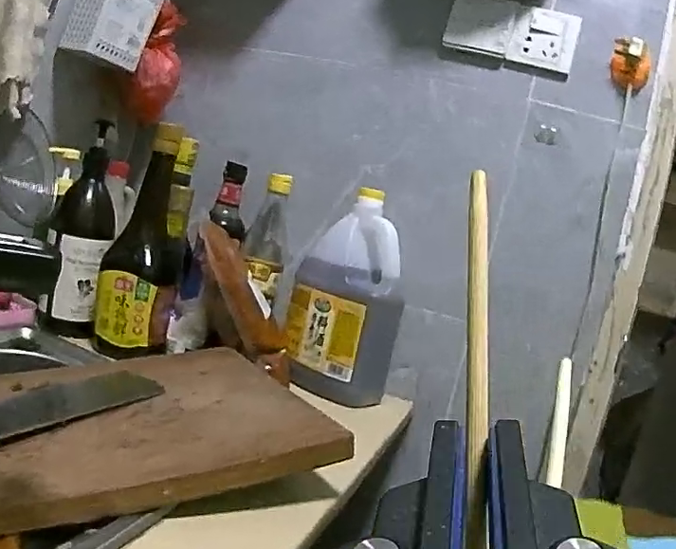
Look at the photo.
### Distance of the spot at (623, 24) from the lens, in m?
About 0.651 m.

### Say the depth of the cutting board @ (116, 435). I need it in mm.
About 401 mm.

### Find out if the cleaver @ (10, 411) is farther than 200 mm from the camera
Yes.

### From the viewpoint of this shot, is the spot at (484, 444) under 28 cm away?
Yes.

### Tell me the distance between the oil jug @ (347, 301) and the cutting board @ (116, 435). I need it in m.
About 0.331 m.

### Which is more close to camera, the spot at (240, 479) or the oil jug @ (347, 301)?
The spot at (240, 479).

